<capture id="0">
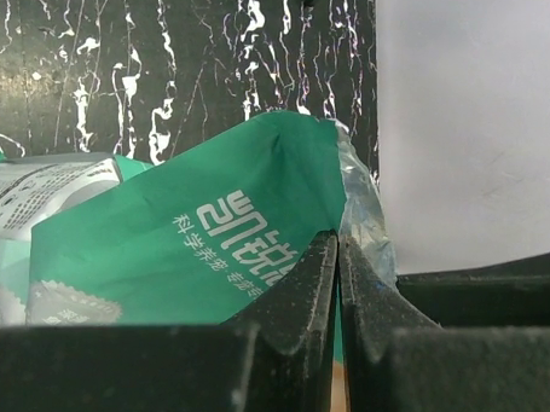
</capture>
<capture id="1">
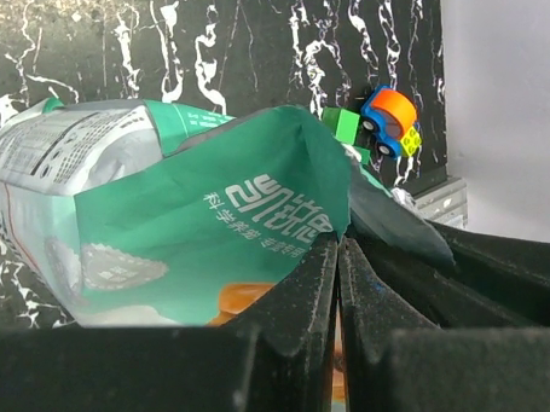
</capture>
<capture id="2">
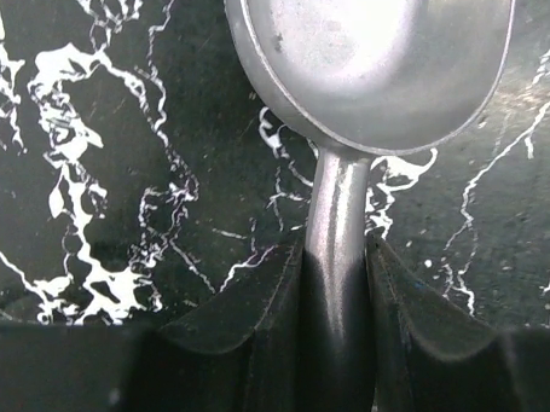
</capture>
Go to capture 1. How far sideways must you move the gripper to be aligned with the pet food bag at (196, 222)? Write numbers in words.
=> fifty-one millimetres to the left
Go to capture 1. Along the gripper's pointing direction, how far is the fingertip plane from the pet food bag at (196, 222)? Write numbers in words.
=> eighteen millimetres
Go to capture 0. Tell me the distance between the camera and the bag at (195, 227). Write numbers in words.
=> one hundred sixty-six millimetres
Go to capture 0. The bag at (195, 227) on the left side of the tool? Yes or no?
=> yes
